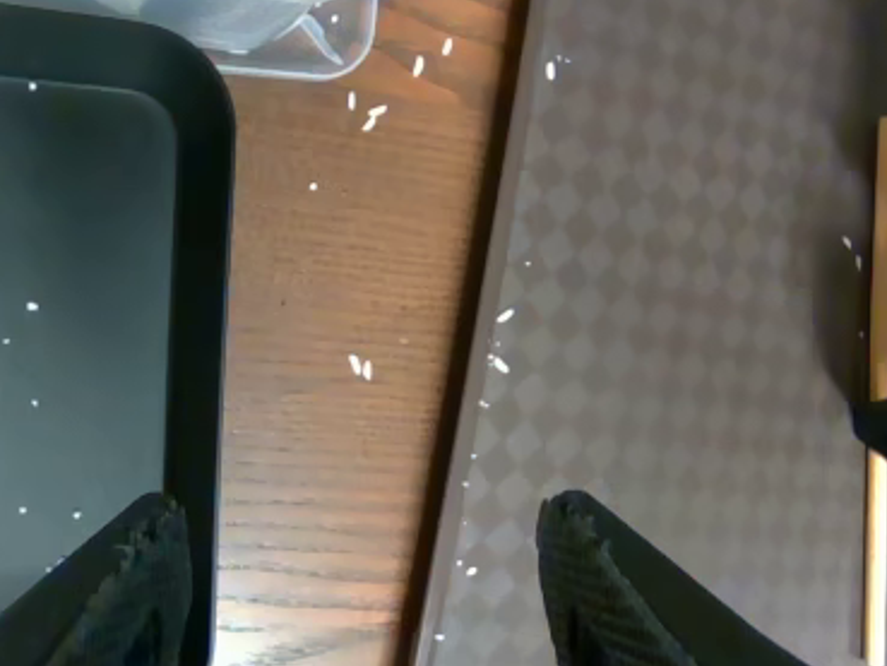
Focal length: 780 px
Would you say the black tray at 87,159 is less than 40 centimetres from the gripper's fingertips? Yes
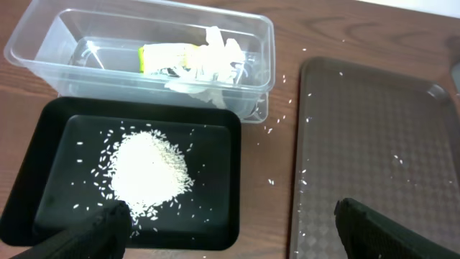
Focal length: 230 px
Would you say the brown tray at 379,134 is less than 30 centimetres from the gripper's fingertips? No
